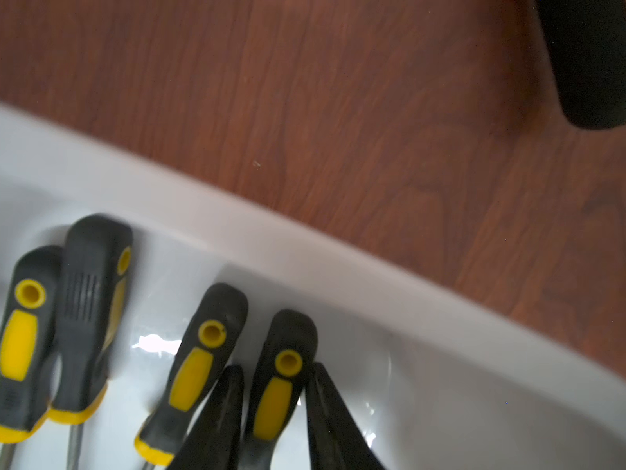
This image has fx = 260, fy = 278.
**Question:** i need the depth for the point at (528,323)
Roughly is fine.
**Answer:** 0.12 metres

**Question:** how about the point at (50,268), is it farther than 0.04 metres from the camera
Write 1 for yes and 0 for no.
**Answer:** 1

**Question:** How far from the camera would you say the point at (496,180) is? Roughly is fine.
**Answer:** 0.10 metres

**Question:** Find the distance between the point at (337,43) and the camera. Roughly is fine.
**Answer:** 0.09 metres

**Question:** Relative to the camera, is the point at (121,20) nearer than the point at (380,370)? Write 1 for yes and 0 for no.
**Answer:** 1

**Question:** Is the point at (326,65) nearer than 0.14 metres to the camera or not? Write 1 for yes and 0 for no.
**Answer:** 1

**Question:** Straight-line distance, the point at (326,65) to the point at (121,20)? Roughly is fine.
**Answer:** 0.06 metres

